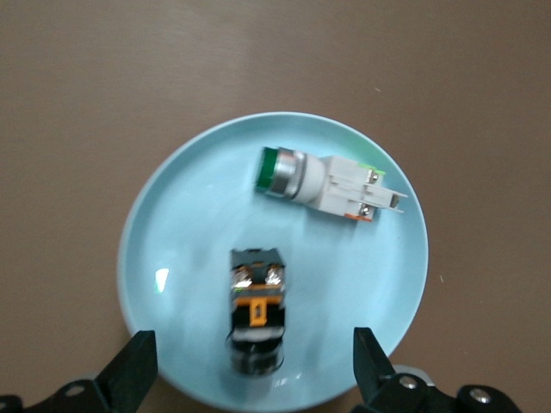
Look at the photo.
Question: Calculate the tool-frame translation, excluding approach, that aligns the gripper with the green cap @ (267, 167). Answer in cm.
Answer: 0.4 cm right, 8.3 cm up.

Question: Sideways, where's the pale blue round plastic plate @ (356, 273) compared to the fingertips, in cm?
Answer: 6.2 cm right.

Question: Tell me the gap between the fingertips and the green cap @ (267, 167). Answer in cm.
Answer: Roughly 8.6 cm.

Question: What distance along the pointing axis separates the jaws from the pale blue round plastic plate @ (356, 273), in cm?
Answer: Roughly 5.9 cm.

